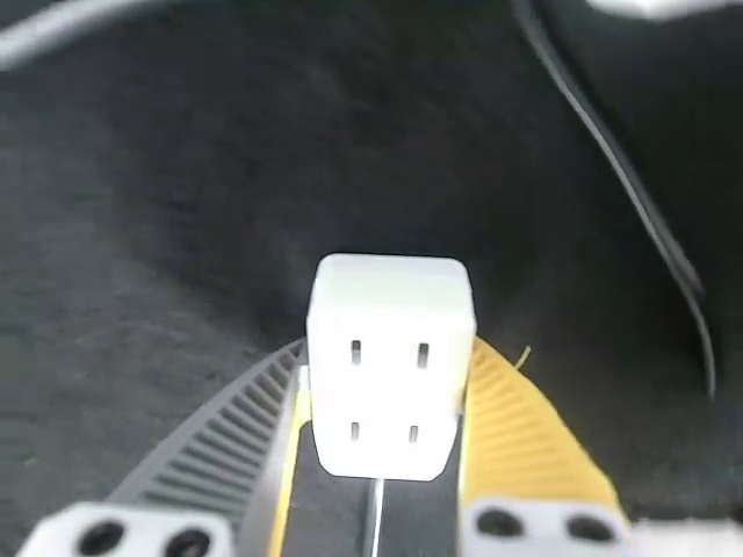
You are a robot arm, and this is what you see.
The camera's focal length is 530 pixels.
width of the white outlet block (centimeters)? A rough figure will do. Just the number.
=> 3
